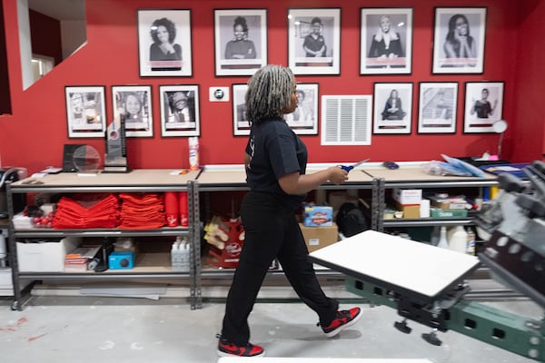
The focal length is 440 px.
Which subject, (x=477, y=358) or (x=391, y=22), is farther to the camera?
(x=391, y=22)

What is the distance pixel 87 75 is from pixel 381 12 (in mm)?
2480

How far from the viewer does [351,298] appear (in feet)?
11.0

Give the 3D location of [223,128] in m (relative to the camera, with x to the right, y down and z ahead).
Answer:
(-0.41, -0.45, 3.71)

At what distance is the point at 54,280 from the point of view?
11.4 feet

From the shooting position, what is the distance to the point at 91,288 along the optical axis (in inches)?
136

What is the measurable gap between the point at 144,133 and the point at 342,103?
1.70 m

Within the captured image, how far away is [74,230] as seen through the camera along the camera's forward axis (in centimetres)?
315

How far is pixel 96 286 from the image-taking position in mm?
3467

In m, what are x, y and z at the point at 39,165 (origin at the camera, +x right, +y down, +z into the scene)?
(-1.97, -0.13, 3.68)

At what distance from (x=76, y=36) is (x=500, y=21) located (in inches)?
259

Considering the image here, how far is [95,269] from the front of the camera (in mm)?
3273

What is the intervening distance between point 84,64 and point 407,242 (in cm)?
304

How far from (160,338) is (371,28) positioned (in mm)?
2872

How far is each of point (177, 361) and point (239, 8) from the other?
8.81 feet

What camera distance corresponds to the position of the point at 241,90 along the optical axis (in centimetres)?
364

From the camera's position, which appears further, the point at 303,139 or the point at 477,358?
the point at 303,139

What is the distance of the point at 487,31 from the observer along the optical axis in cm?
366

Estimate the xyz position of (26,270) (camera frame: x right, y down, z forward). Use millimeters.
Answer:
(-1807, 658, 3203)

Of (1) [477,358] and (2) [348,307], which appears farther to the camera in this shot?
(2) [348,307]

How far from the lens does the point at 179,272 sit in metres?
3.25
